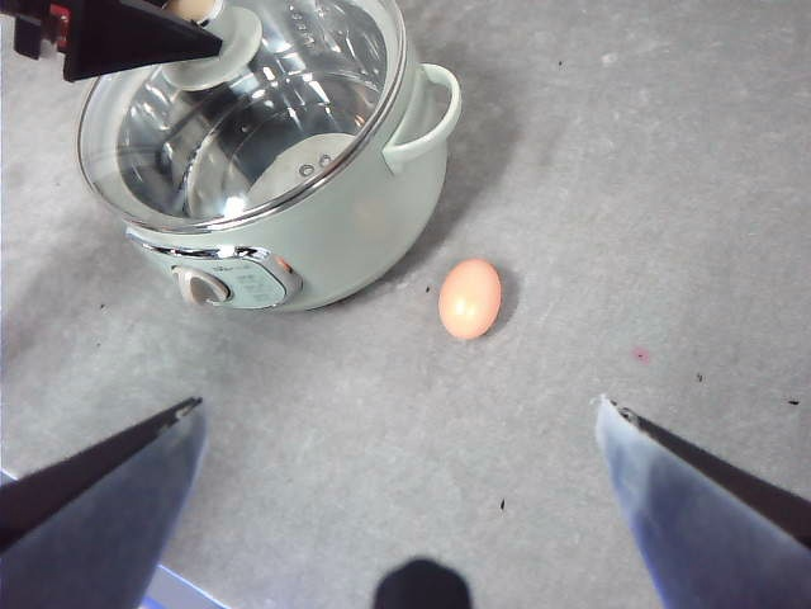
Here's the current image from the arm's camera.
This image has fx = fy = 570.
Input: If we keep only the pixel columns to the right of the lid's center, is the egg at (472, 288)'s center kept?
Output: Yes
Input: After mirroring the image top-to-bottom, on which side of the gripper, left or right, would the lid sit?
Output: Left
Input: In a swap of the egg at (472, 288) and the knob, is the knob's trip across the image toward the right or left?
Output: Right
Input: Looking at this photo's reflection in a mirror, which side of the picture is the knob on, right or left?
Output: Right
